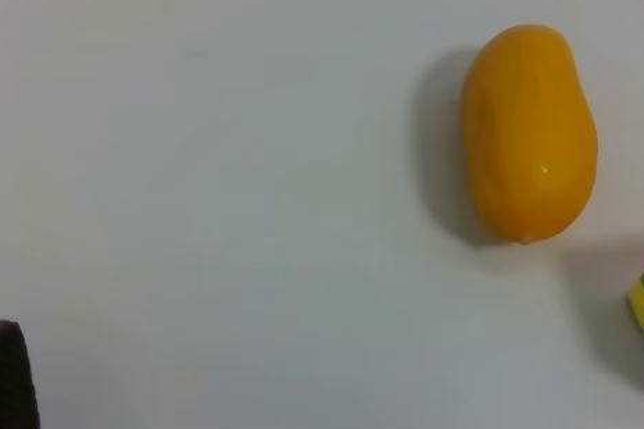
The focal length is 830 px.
am i left of the mango at column 529, row 132
(yes/no) yes
how much further does the gripper need to advance to be level with the mango at column 529, row 132
Give it in m. 0.143 metres
